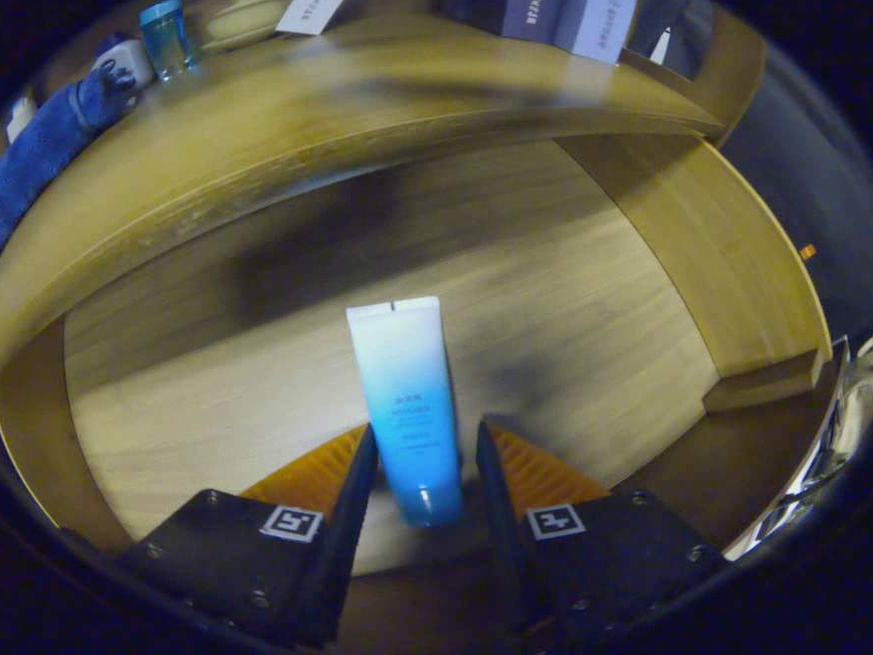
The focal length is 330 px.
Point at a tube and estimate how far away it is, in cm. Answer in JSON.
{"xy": [430, 504], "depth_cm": 12.5}
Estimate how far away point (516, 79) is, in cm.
9.0
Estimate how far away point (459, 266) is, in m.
0.192
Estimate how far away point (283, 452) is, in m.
0.150
